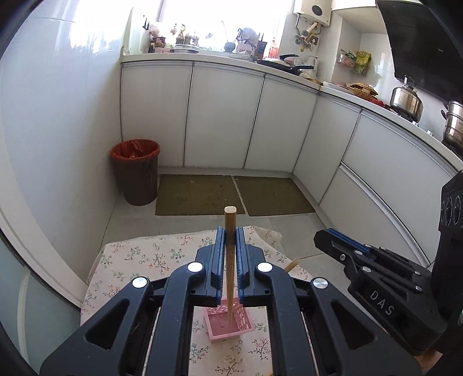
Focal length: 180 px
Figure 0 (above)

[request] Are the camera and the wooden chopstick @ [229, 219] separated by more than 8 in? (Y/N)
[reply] N
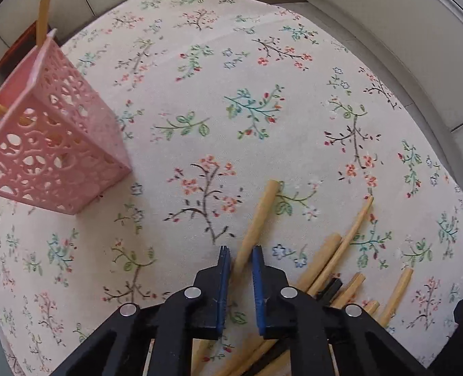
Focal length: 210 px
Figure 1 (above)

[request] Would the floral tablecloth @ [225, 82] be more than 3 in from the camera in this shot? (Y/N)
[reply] Y
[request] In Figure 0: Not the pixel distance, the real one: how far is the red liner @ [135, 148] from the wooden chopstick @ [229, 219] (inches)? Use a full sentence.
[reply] Going straight from the red liner @ [135, 148] to the wooden chopstick @ [229, 219] covers 38.2 in.
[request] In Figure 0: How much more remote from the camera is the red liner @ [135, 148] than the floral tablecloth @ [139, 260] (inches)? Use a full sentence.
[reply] The distance from the camera to the red liner @ [135, 148] exceeds that to the floral tablecloth @ [139, 260] by 19.4 in.
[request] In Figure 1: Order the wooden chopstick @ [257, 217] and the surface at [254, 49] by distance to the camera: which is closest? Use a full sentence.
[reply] Between the wooden chopstick @ [257, 217] and the surface at [254, 49], the one more in the foreground is the wooden chopstick @ [257, 217].
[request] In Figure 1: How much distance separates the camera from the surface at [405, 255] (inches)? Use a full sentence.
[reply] Relative to the camera, the surface at [405, 255] sits at a depth of 4.6 in.
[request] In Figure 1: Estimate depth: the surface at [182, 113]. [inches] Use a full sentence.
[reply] The distance from the camera to the surface at [182, 113] is 5.9 in.
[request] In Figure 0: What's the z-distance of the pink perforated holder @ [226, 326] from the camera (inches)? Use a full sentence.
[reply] The camera's distance to the pink perforated holder @ [226, 326] comes out to 11.8 in.
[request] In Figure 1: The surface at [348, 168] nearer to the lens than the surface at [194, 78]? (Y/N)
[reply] Y
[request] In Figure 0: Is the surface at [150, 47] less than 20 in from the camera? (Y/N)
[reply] N
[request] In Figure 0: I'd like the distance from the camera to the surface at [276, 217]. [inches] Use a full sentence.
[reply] The camera is separated from the surface at [276, 217] by 40.1 in.
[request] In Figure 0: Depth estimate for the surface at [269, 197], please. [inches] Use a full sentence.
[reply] In camera coordinates, the surface at [269, 197] has a depth of 45.9 in.
